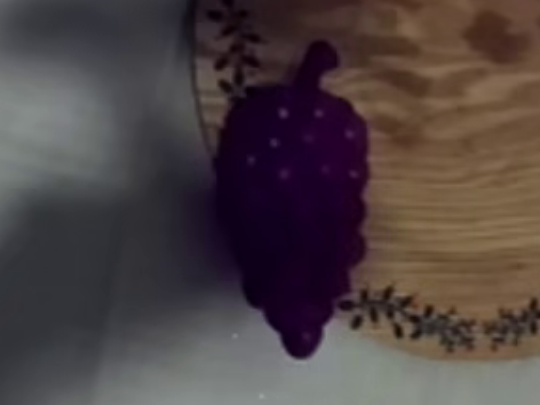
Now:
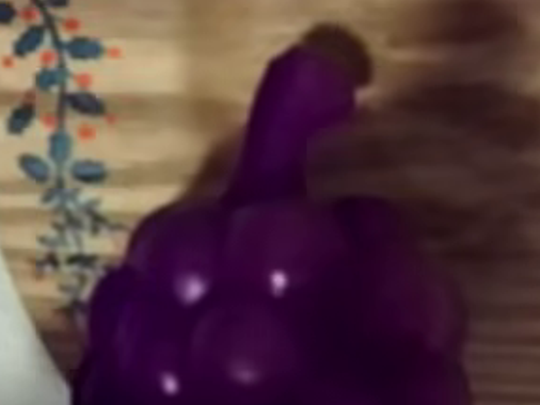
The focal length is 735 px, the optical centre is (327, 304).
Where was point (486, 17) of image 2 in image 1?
[406, 45]
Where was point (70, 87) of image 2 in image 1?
[245, 53]
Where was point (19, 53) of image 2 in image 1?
[223, 35]
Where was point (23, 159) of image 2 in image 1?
[221, 81]
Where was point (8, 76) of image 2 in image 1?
[216, 44]
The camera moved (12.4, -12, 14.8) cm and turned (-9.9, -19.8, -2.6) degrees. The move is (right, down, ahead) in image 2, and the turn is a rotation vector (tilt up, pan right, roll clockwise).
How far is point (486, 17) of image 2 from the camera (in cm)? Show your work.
Match in image 1: (406, 45)
Lens distortion: too large to triangulate
Estimated depth ≈ 13.1 cm
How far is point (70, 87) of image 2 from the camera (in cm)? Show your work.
Match in image 1: (245, 53)
Lens distortion: too large to triangulate
Estimated depth ≈ 13.4 cm
